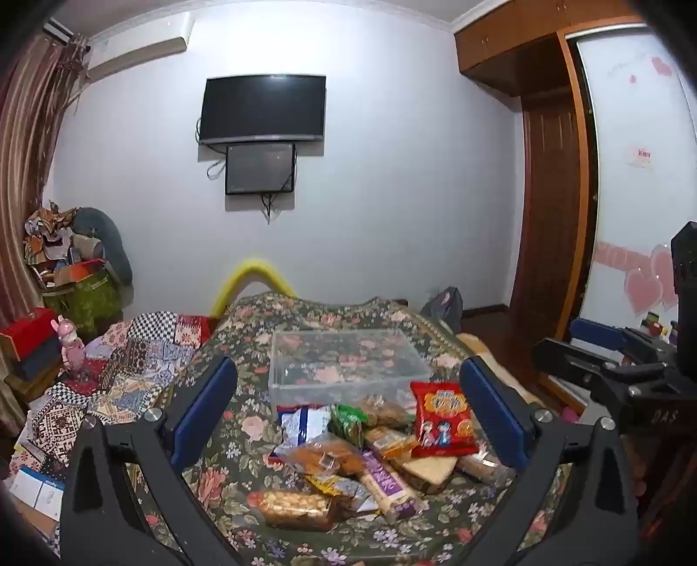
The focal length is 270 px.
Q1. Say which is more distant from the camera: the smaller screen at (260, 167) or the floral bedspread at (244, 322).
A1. the smaller screen

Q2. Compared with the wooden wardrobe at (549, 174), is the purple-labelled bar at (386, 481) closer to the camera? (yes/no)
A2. yes

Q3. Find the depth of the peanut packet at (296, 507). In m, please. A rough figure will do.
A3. 0.20 metres

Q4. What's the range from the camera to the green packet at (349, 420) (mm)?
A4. 314 millimetres

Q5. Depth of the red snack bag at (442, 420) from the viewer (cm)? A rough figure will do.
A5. 31 centimetres

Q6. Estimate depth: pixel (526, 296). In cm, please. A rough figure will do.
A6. 195 centimetres

